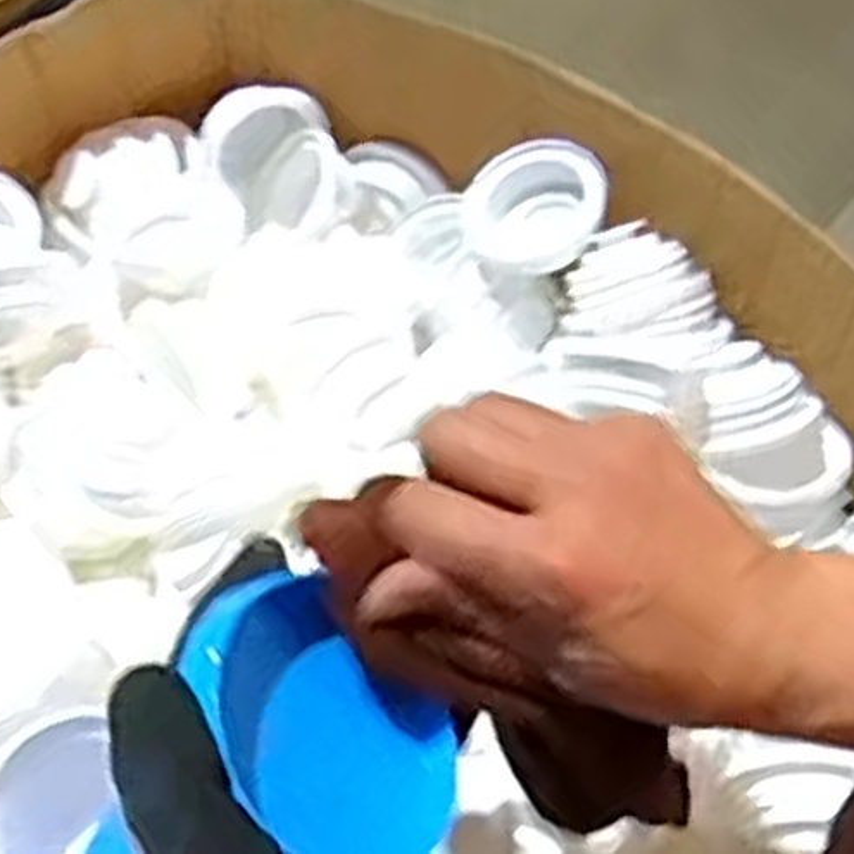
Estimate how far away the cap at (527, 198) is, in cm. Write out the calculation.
Edges: (462, 197), (609, 197)
True span ~ 7.6 cm
Span in the image = 609 - 462 = 147 px
Focal length ~ 1300 px
Depth = focal length * true span / span in the image = 1300 * 7.6 / 147 = 67.2 cm
